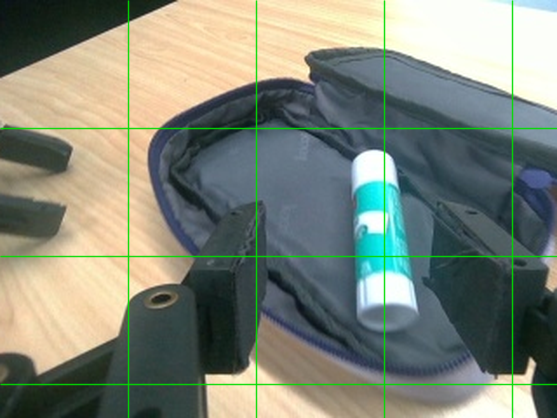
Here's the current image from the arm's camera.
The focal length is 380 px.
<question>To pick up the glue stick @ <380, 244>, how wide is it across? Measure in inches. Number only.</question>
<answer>0.9</answer>
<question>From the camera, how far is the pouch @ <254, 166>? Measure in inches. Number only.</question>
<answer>9.7</answer>
